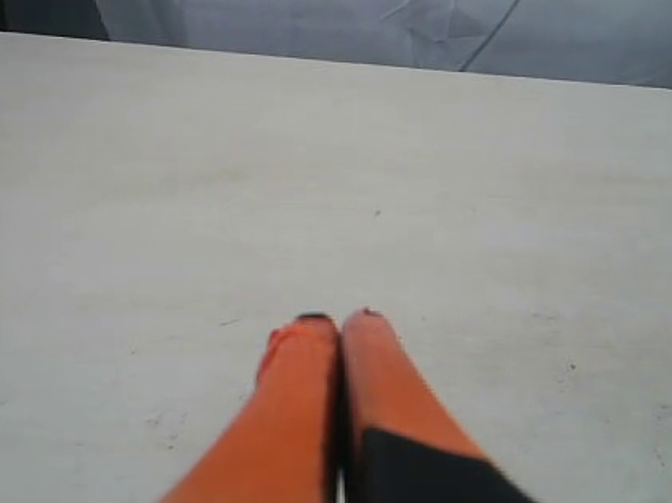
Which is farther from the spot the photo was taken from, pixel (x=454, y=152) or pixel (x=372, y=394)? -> Pixel (x=454, y=152)
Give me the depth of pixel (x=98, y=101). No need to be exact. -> 58 centimeters
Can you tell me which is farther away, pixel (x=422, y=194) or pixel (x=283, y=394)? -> Pixel (x=422, y=194)
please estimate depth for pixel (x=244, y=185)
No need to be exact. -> 51 centimeters
